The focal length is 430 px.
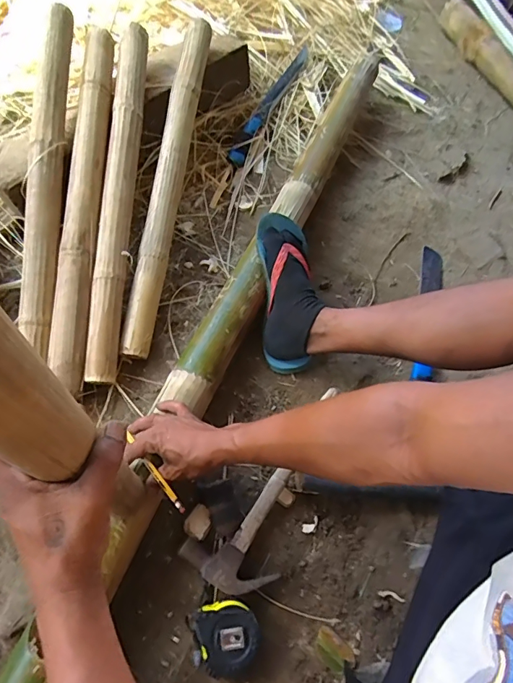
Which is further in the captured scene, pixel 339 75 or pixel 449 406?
pixel 339 75

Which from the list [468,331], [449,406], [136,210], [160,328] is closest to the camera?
[449,406]

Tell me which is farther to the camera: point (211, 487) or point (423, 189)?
point (423, 189)

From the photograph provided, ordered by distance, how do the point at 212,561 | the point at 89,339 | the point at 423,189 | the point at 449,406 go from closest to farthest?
the point at 449,406 → the point at 212,561 → the point at 89,339 → the point at 423,189

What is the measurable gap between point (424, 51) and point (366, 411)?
54.95 inches

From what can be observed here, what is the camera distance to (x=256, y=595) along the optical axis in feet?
1.926

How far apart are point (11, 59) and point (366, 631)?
1.368 metres

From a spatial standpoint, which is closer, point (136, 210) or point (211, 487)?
point (211, 487)

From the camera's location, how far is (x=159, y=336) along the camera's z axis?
2.437 ft

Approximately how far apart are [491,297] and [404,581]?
422 mm

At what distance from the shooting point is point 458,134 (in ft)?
3.674

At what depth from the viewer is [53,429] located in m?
0.237

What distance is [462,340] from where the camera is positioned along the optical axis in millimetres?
522

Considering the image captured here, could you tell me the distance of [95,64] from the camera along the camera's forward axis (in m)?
0.756

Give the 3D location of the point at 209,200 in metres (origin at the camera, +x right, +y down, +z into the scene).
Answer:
(-0.101, -0.302, 0.923)

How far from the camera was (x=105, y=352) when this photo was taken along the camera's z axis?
657 millimetres

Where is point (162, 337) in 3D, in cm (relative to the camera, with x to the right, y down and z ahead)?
(-16.1, -0.7, 73.9)

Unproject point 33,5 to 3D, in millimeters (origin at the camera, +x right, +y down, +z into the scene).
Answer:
(-558, -842, 1083)

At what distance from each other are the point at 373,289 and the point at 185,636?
2.213 ft

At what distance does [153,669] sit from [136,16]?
129.8cm

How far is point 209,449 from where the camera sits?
1.624 feet

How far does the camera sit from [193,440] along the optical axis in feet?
1.690

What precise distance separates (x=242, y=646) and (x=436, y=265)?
768 mm
